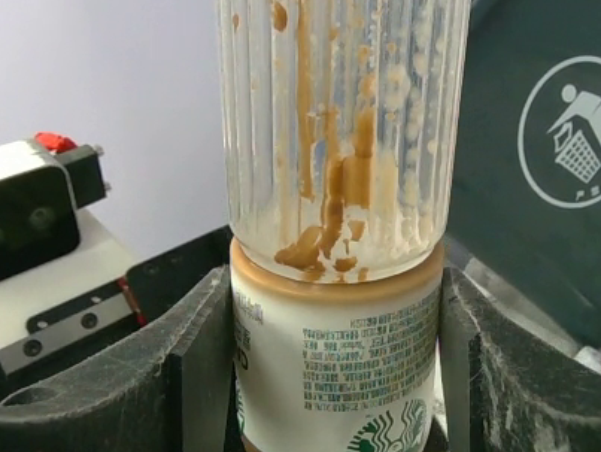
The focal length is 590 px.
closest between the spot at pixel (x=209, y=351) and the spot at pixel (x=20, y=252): The spot at pixel (x=209, y=351)
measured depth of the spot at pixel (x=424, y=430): 14.4cm
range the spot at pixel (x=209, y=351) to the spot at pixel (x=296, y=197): 3.5cm
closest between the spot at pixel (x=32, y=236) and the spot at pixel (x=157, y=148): The spot at pixel (x=32, y=236)
